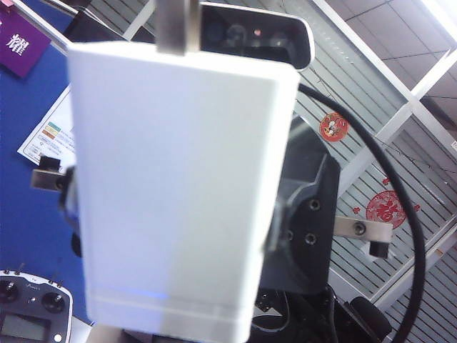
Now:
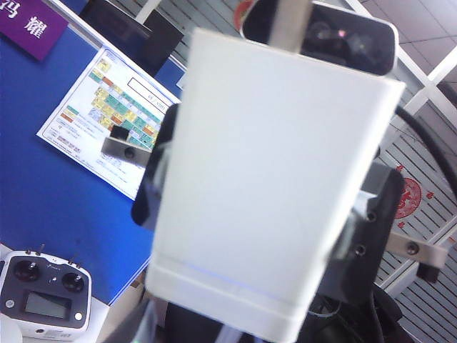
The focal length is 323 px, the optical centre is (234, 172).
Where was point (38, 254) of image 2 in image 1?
[17, 274]
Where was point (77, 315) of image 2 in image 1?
[56, 337]
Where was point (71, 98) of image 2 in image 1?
[53, 115]
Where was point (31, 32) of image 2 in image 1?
[13, 49]
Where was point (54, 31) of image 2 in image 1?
[36, 48]
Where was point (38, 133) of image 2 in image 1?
[19, 150]
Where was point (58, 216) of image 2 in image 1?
[38, 234]
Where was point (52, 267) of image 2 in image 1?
[31, 287]
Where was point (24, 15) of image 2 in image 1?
[6, 33]
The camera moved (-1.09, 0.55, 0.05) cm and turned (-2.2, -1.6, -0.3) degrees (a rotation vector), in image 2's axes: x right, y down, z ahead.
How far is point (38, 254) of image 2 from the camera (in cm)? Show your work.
Match in image 1: (17, 274)
Lens distortion: small
Without the rotation = (17, 274) rotated by (2.2, 1.6, 0.3) degrees = (32, 258)
Parallax in x = 32 − 38 = -6 px, too small to triangulate
Depth ≈ 54.3 cm
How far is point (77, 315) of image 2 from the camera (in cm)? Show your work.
Match in image 1: (56, 337)
Lens distortion: small
Without the rotation = (56, 337) rotated by (2.2, 1.6, 0.3) degrees = (70, 319)
Parallax in x = 70 − 77 = -7 px, too small to triangulate
Depth ≈ 54.3 cm
